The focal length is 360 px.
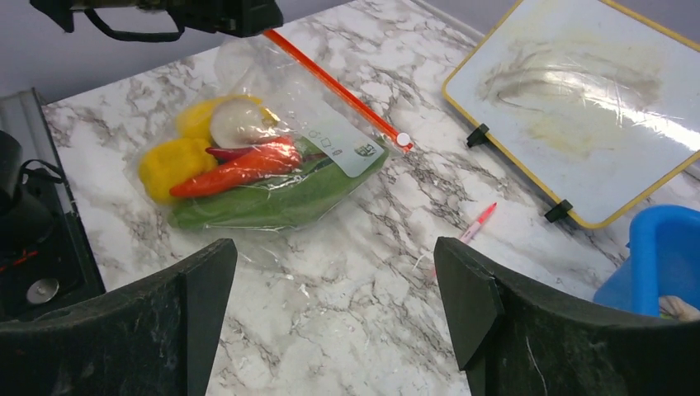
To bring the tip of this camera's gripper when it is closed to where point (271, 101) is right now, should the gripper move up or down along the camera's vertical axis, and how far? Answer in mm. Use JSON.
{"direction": "up", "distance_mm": 141}

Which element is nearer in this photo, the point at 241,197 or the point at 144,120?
the point at 241,197

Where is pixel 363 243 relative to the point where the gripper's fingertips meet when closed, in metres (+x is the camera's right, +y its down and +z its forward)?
(0.020, 0.033, 0.275)

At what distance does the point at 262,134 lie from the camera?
1.335 ft

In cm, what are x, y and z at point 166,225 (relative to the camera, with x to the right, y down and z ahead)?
(-22.5, 3.0, 43.0)

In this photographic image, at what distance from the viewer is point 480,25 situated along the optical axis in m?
0.699

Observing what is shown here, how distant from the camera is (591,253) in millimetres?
423

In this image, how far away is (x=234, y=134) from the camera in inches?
15.89

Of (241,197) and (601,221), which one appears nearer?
(241,197)

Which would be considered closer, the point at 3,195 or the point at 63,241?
the point at 3,195

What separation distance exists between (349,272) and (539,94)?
0.338m

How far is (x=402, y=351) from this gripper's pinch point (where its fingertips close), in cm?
25.1

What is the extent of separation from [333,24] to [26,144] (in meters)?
0.538

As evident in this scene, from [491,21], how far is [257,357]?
0.693m

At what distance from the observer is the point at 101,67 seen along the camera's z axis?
1.943 ft

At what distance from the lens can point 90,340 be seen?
6.4 centimetres

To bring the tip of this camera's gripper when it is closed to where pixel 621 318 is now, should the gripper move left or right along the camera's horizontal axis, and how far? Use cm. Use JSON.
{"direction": "right", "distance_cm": 5.4}

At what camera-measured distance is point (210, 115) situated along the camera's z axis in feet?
1.363

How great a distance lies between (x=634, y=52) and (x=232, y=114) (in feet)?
1.539

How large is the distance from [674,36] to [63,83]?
85.0cm

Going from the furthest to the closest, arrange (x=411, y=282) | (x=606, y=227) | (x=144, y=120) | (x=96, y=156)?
1. (x=144, y=120)
2. (x=96, y=156)
3. (x=606, y=227)
4. (x=411, y=282)

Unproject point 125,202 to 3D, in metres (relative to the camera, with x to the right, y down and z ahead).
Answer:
(-0.286, 0.003, 0.448)

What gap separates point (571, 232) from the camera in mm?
439

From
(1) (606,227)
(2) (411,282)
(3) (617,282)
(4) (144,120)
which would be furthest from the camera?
(4) (144,120)

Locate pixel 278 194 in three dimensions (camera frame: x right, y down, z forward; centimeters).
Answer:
(-7.8, -0.7, 37.7)

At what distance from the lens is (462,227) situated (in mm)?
440

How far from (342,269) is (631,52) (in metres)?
0.418
